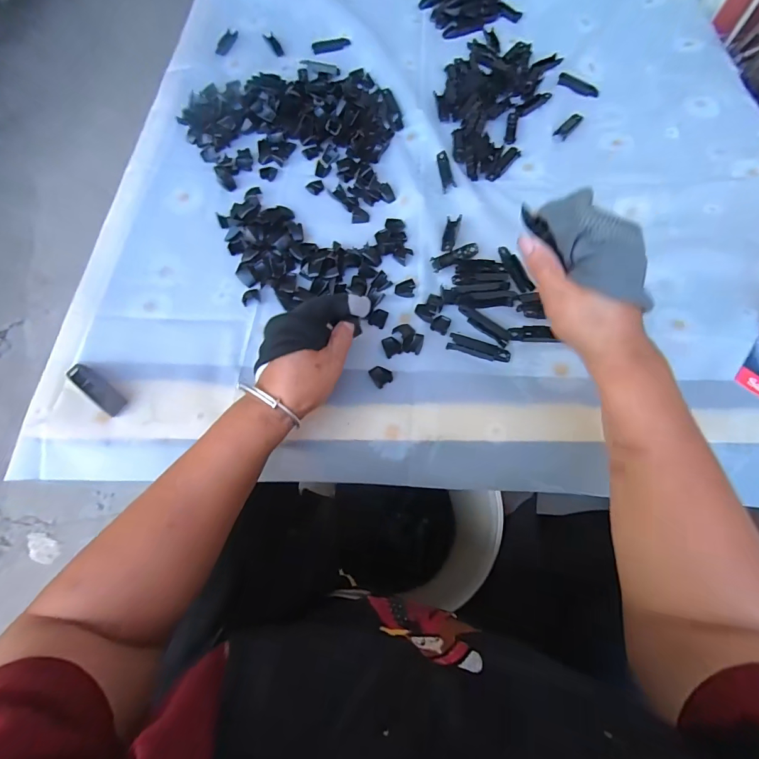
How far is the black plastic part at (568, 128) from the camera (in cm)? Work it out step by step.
Edge pixels: (580, 114), (557, 138)
Actual span ≈ 4.7 cm
Span in pixels = √((580 - 557)² + (138 - 114)²) = 33 px
Focal length ≈ 390 px
Depth = focal length · actual span / span in pixels = 390 · 4.7 / 33 = 55.5 cm
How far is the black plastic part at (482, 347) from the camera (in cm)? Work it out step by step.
Edge pixels: (449, 341), (510, 358)
Actual span ≈ 6.6 cm
Span in pixels = √((510 - 449)² + (358 - 341)²) = 63 px
Depth = focal length · actual span / span in pixels = 390 · 6.6 / 63 = 40.9 cm
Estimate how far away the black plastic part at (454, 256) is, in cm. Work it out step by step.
Edge pixels: (432, 266), (478, 247)
Actual span ≈ 5.9 cm
Span in pixels = √((478 - 432)² + (266 - 247)²) = 50 px
Depth = focal length · actual span / span in pixels = 390 · 5.9 / 50 = 46.0 cm
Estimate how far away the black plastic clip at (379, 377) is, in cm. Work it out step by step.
Edge pixels: (374, 366), (386, 384)
Actual span ≈ 2.2 cm
Span in pixels = √((386 - 374)² + (384 - 366)²) = 22 px
Depth = focal length · actual span / span in pixels = 390 · 2.2 / 22 = 39.0 cm
